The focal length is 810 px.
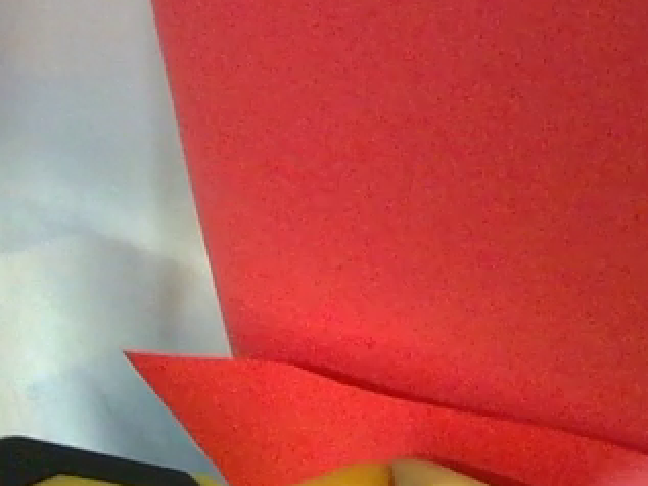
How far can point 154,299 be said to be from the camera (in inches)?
6.51

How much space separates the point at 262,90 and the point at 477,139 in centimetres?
3.9

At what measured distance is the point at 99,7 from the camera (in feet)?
0.48

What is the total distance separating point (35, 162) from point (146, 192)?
0.182ft

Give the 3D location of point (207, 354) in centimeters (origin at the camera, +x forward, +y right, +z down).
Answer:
(15.4, -2.2, 2.1)

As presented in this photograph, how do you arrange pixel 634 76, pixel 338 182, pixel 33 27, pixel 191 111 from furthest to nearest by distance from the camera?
pixel 33 27 > pixel 191 111 > pixel 338 182 > pixel 634 76

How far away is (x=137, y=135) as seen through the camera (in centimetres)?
14.9

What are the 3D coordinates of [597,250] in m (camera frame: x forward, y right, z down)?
(0.077, 0.027, 0.001)

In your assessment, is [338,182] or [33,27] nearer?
[338,182]

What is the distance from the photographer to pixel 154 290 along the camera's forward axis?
16.4 cm

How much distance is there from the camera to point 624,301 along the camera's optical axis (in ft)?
0.25

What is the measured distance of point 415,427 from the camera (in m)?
0.10

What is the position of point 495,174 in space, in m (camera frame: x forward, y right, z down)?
(0.085, 0.018, -0.007)

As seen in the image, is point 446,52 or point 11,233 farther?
point 11,233

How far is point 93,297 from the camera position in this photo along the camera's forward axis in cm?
19.2

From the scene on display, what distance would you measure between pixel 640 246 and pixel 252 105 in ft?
0.20

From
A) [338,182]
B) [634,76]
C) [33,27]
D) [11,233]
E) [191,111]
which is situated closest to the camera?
[634,76]

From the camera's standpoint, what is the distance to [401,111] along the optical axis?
9.3cm

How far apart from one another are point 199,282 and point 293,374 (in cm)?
3.6

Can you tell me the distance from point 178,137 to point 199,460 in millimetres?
74

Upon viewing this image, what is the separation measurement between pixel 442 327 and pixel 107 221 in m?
0.10

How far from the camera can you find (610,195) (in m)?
0.07

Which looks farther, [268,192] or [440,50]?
[268,192]
